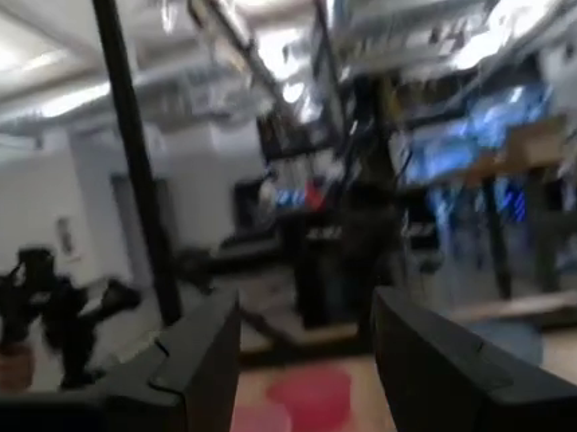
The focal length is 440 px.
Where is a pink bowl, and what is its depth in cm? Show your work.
Pixel: (314, 389)
Endpoints: (274, 401), (349, 401)
Size in pixels = 349 − 274 = 75 px
Real size ≈ 10.6 cm
Distance = focal length × real size ÷ size in pixels = 440 × 10.6 ÷ 75 = 62.2 cm
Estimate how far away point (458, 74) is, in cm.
464.3
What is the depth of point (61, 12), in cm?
337.4
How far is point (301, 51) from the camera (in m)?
4.56
